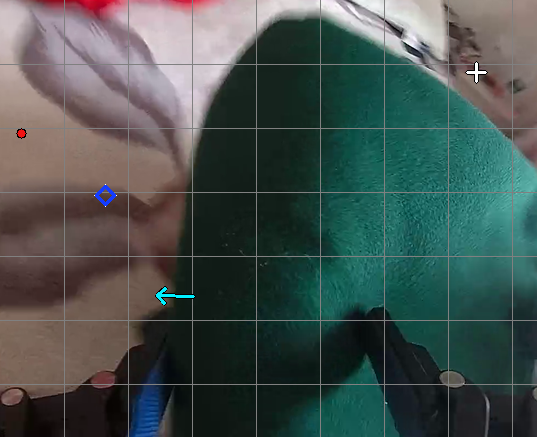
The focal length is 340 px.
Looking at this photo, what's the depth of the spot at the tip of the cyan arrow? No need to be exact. 26cm
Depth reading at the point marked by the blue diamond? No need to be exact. 26cm
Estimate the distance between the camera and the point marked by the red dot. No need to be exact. 23cm
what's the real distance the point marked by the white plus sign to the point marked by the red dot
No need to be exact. 138cm
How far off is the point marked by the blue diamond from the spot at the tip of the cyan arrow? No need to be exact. 9cm
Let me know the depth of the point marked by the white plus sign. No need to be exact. 103cm
